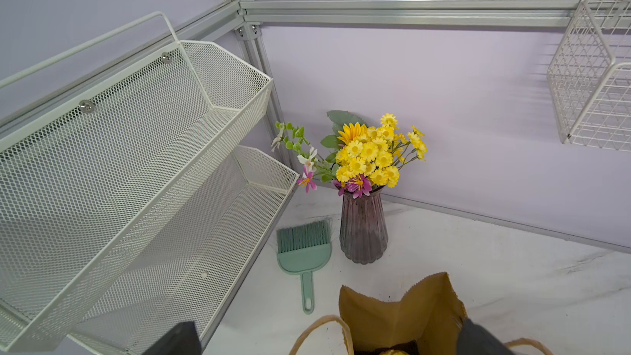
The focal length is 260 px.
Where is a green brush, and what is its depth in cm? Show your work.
Position in the image: (303, 242)
Endpoints: (302, 225), (308, 313)
Size in the image = √((308 - 302)² + (313 - 225)²) = 88 px
Actual size ≈ 18.7 cm
Distance from the camera = focal length · actual size / size in the image = 260 · 18.7 / 88 = 55.2 cm
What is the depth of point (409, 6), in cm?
37.0
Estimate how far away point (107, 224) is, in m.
0.310
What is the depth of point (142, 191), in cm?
33.0
